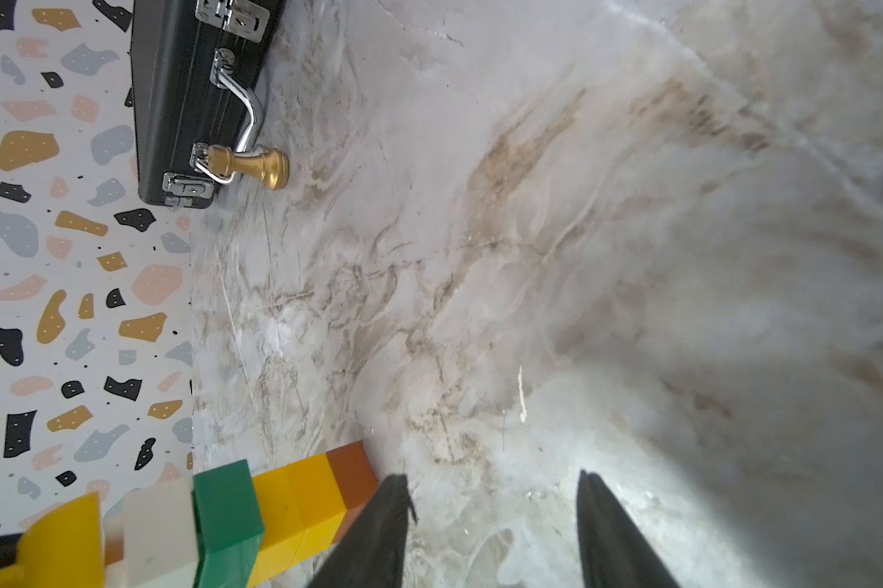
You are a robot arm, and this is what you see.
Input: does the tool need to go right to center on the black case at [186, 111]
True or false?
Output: False
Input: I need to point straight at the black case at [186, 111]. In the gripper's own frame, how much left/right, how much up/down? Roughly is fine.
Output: Left 26cm and up 5cm
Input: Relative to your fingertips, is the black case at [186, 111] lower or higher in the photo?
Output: Higher
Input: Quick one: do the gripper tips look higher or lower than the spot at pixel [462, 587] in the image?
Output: Higher
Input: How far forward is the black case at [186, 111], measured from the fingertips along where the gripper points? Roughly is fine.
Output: Approx. 29cm
